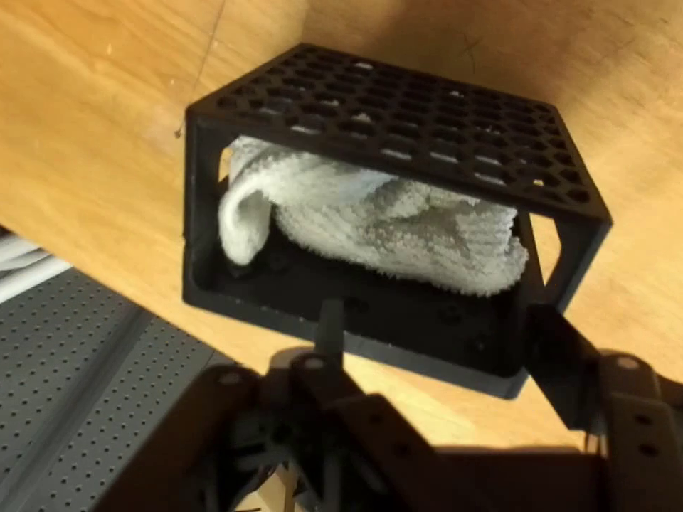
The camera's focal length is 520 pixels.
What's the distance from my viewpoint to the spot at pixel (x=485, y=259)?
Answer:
Roughly 19.3 cm from the viewpoint.
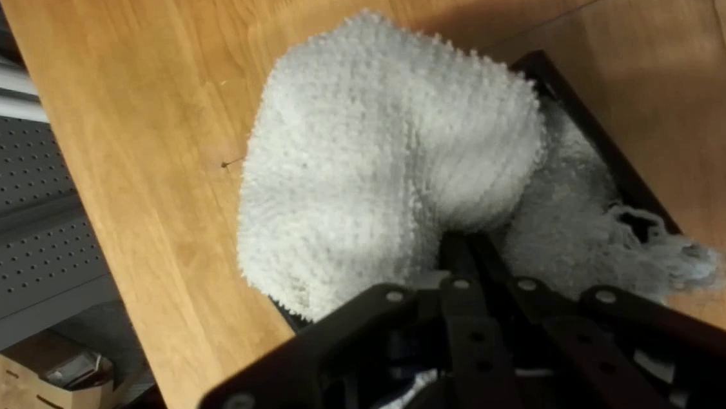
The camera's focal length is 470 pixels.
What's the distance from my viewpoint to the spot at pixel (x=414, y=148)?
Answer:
Roughly 15.4 cm from the viewpoint.
